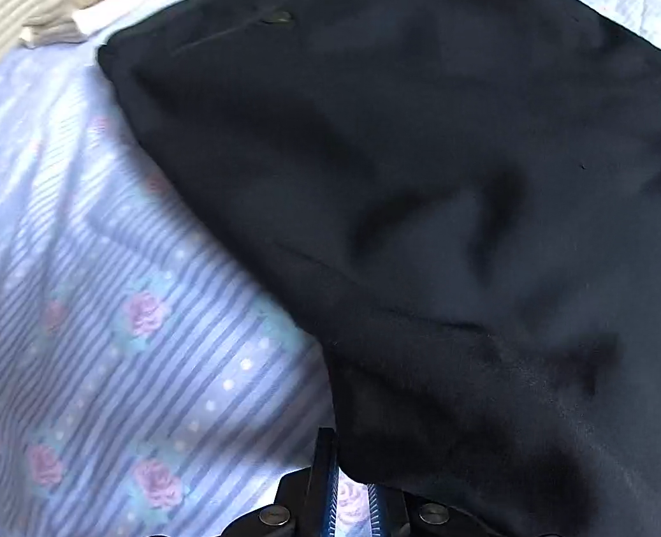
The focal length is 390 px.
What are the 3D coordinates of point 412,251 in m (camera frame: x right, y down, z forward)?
(0.025, -0.005, 0.119)

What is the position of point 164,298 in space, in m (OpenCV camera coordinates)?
(-0.066, 0.010, 0.147)

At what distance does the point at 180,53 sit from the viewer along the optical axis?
7.78 inches

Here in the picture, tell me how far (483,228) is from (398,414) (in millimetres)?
65

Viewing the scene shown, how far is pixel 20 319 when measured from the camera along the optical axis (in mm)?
164

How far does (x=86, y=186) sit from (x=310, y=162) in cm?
14.1

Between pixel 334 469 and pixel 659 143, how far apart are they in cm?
18.8

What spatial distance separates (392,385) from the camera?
0.106m

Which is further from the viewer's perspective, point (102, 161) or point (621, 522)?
point (102, 161)

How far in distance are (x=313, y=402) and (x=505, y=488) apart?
66 millimetres

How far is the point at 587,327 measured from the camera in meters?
0.106

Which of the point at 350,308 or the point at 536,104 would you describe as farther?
the point at 536,104

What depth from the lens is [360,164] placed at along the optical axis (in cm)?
13.6

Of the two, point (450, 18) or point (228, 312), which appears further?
point (450, 18)

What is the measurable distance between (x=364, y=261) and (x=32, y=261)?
190 mm

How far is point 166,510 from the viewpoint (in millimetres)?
111

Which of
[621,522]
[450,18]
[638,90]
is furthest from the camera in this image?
[450,18]

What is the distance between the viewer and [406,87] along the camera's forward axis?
150mm

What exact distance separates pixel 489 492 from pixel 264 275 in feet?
0.322

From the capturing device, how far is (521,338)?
0.356ft

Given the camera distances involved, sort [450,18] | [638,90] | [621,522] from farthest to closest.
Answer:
[450,18], [638,90], [621,522]

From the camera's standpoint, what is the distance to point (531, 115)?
0.137m

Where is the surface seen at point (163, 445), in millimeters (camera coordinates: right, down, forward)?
(-62, 62, 122)
